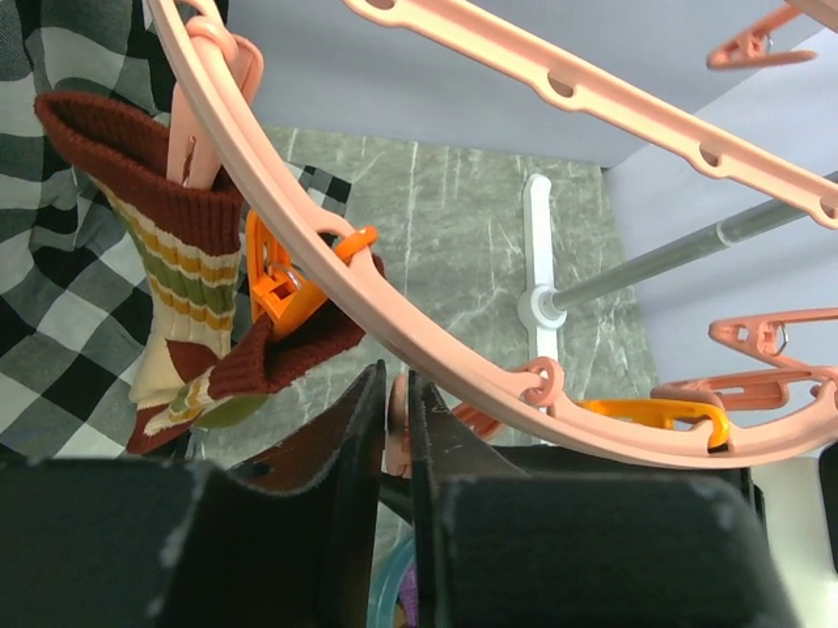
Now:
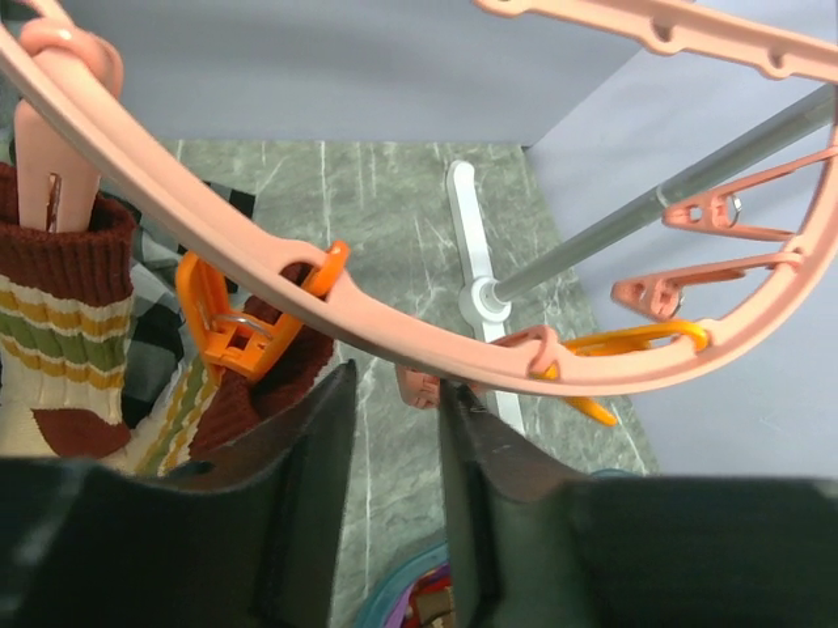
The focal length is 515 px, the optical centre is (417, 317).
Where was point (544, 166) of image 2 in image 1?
[620, 189]
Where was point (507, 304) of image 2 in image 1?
[563, 313]
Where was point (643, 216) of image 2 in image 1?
[701, 248]
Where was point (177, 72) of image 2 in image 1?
[304, 72]
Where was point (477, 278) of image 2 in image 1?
[538, 285]
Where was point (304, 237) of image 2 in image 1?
[388, 226]
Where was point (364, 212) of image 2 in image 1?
[444, 211]
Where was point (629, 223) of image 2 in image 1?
[686, 252]
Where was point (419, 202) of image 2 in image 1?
[495, 208]
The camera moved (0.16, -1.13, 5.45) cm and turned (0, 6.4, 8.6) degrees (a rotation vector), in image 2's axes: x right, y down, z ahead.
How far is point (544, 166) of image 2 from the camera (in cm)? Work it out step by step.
Match in image 1: (620, 189)
Lens distortion: small
Without the rotation = (620, 189) rotated by (0, -6.4, -8.6) degrees = (536, 170)
Parallax in x = 536 − 544 = -8 px, too small to triangulate
Depth by eye ≈ 77.7 cm
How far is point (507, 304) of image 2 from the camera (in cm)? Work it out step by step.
Match in image 1: (563, 313)
Lens distortion: small
Without the rotation = (563, 313) rotated by (0, -6.4, -8.6) degrees = (501, 296)
Parallax in y = 296 − 304 = -8 px, too small to triangulate
Depth by eye ≈ 59.2 cm
